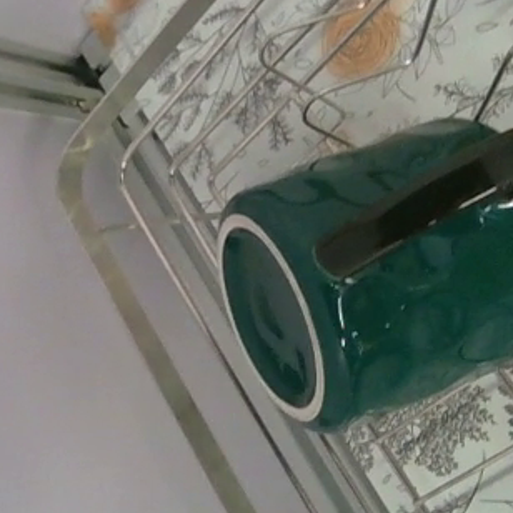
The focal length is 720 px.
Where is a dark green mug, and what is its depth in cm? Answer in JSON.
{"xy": [398, 265], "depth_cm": 20.0}
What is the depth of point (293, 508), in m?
0.364
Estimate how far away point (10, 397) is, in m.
0.310
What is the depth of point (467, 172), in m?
0.183
